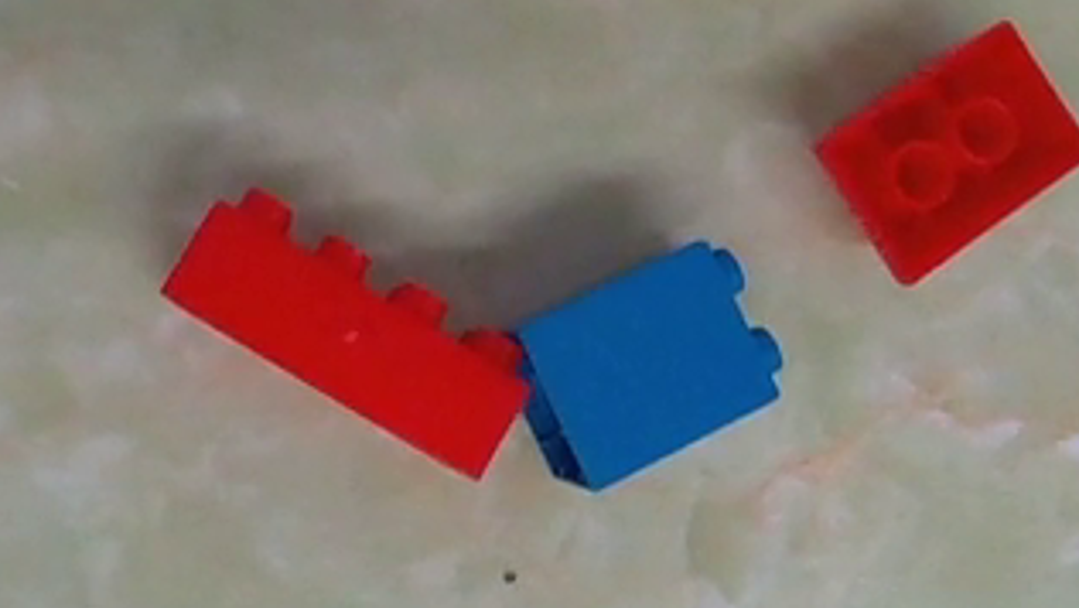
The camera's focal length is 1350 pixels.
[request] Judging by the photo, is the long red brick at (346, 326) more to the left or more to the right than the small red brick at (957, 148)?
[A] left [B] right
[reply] [A]
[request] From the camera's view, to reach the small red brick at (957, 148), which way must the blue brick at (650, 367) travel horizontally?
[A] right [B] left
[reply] [A]
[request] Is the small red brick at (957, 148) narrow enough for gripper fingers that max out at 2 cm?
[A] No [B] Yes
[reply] [A]
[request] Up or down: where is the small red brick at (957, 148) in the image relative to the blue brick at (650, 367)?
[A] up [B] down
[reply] [A]
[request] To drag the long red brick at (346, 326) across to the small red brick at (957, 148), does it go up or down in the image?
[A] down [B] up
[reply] [B]
